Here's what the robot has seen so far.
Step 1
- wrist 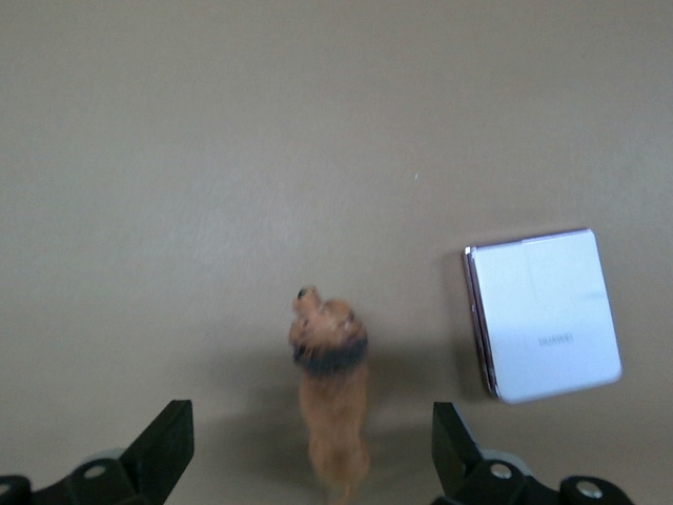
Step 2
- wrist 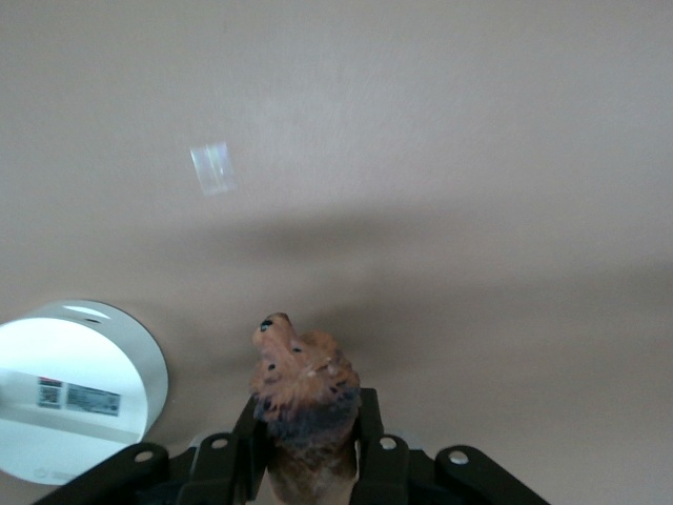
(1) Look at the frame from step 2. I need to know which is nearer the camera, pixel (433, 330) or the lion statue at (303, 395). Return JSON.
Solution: {"answer": "lion statue at (303, 395)"}
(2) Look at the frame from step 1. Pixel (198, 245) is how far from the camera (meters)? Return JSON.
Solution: {"answer_m": 0.227}
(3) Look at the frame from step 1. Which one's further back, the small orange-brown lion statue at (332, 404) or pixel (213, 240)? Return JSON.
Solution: {"answer": "pixel (213, 240)"}
